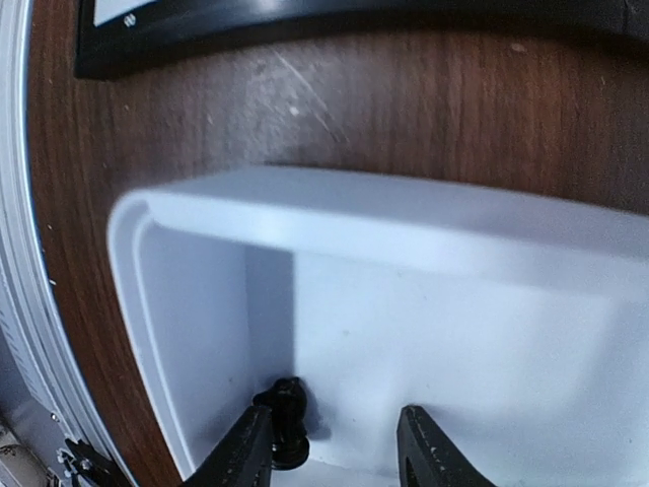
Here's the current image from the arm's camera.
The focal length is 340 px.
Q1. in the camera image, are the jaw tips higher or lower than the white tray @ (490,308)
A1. lower

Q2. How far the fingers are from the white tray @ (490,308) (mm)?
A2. 56 mm

